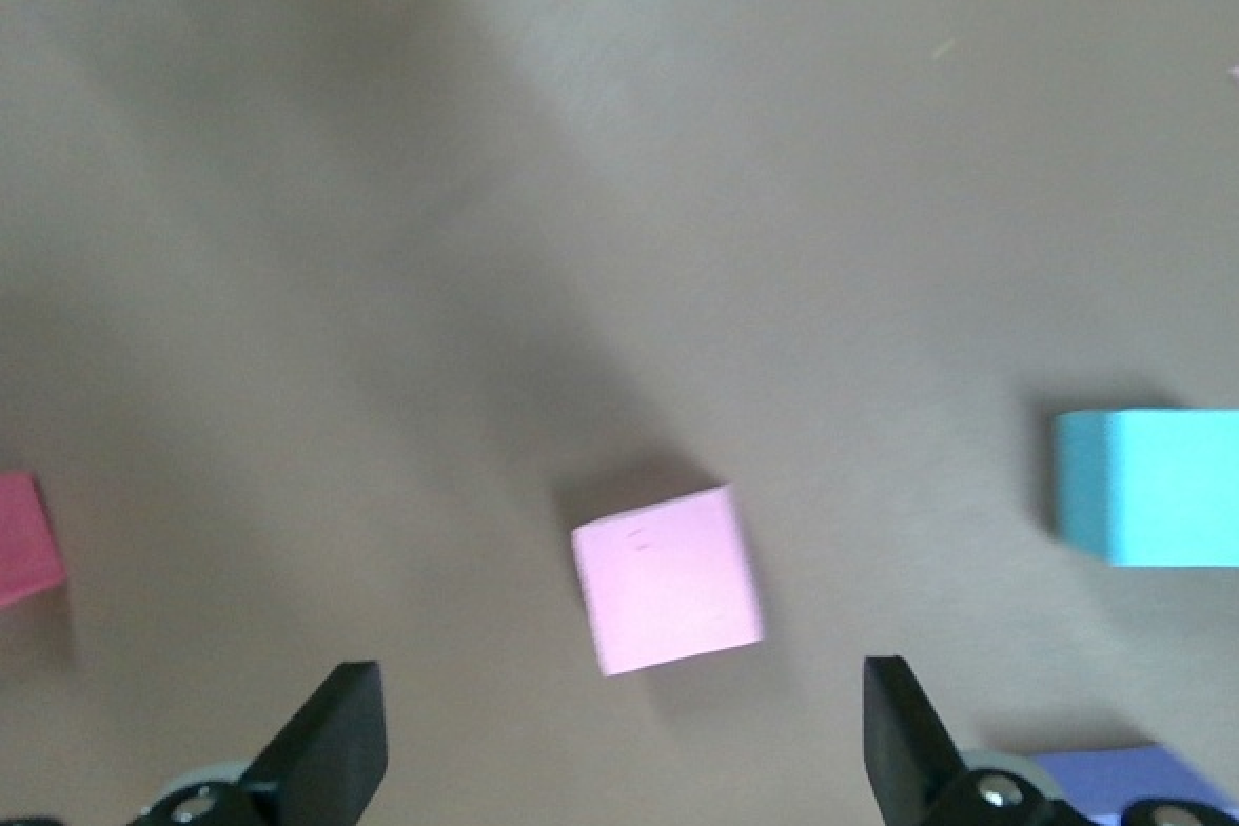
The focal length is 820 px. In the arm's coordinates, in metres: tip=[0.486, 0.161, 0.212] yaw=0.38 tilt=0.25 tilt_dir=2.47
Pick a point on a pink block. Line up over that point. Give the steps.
Pink block: at (666, 580)
Spot straight below the gripper: (699, 562)
Offset right in the image ≈ -0.014 m
Offset up in the image ≈ -0.007 m
Image right, in the arm's axes = (cos(yaw), sin(yaw)) = (cos(0.38), sin(0.38)) = (0.929, 0.371)
Image up, in the arm's axes = (-sin(yaw), cos(yaw)) = (-0.371, 0.929)
Move = offset right × image right + offset up × image up = -0.014 × (0.929, 0.371) + (-0.007) × (-0.371, 0.929) = (-0.010, -0.012) m
Target = tip + move = (0.486, 0.161) + (-0.010, -0.012) = (0.476, 0.149) m
Distance to move = √((-0.010)² + (-0.012)²) = 0.016 m
Already lined up (within 0.02 m)? 0.016 < 0.02, so yes
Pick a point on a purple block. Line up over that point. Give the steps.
Purple block: at (1103, 780)
Spot straight below the gripper: (699, 562)
Offset right in the image ≈ 0.158 m
Offset up in the image ≈ -0.091 m
Image right, in the arm's axes = (cos(yaw), sin(yaw)) = (cos(0.38), sin(0.38)) = (0.929, 0.371)
Image up, in the arm's axes = (-sin(yaw), cos(yaw)) = (-0.371, 0.929)
Move = offset right × image right + offset up × image up = 0.158 × (0.929, 0.371) + (-0.091) × (-0.371, 0.929) = (0.181, -0.026) m
Target = tip + move = (0.486, 0.161) + (0.181, -0.026) = (0.667, 0.135) m
Distance to move = √(0.181² + (-0.026)²) = 0.183 m
Already lined up (within 0.02 m)? 0.183 ≥ 0.02, so no
